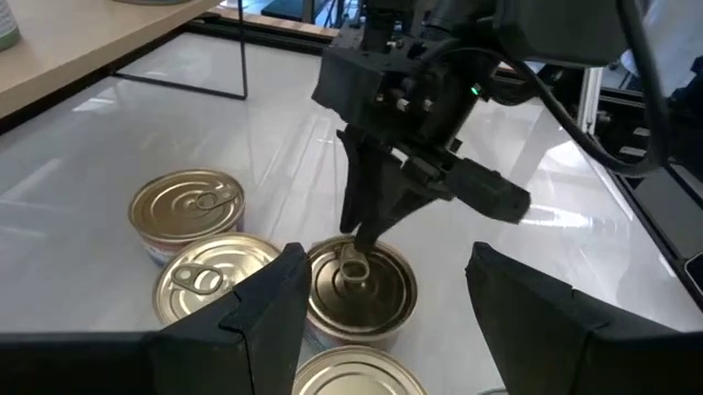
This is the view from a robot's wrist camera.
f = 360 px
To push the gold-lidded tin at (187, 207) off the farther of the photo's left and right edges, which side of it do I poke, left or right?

left

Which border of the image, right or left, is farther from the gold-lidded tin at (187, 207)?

right

